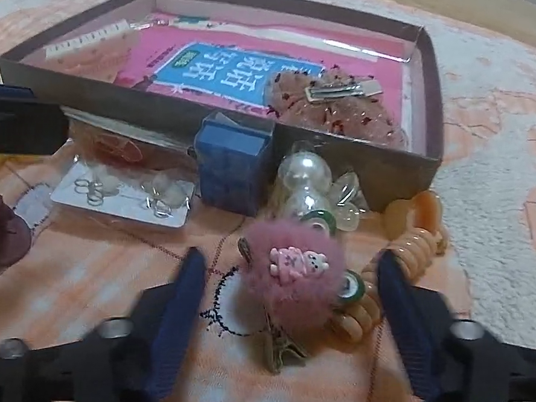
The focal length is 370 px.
the pink fluffy hair clip near column 296, row 265 distance from viewpoint: 109 mm.
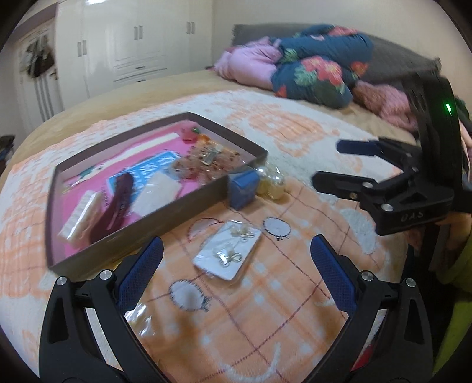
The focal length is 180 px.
the small blue box near column 243, row 184 distance from viewpoint: 189 mm.
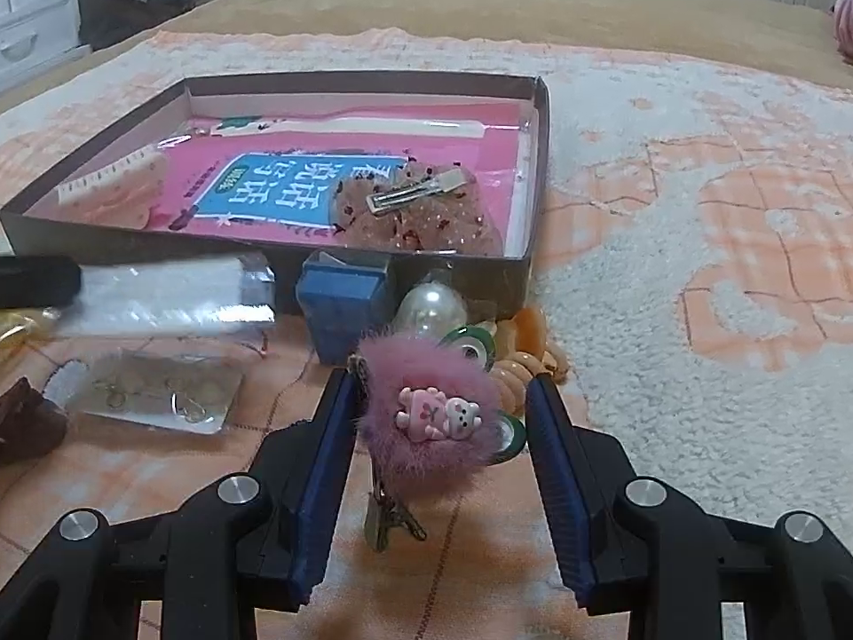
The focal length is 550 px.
the pink fluffy hair clip near column 429, row 428 distance from viewpoint: 103 mm.
